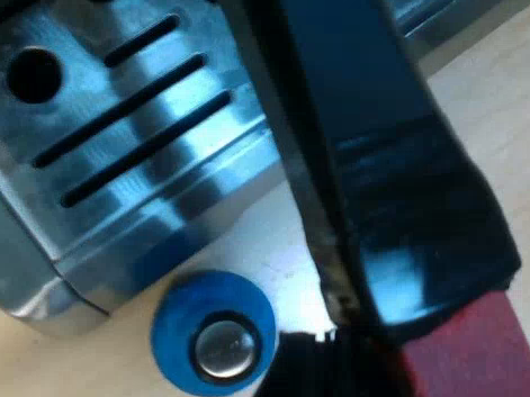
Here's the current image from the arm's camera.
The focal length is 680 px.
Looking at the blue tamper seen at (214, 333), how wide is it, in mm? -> Close to 48 mm.
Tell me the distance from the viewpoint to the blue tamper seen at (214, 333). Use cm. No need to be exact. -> That's 26 cm.
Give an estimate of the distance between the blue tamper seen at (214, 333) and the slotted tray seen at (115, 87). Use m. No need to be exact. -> They're about 0.10 m apart.
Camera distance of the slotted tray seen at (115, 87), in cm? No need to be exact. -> Approximately 23 cm.
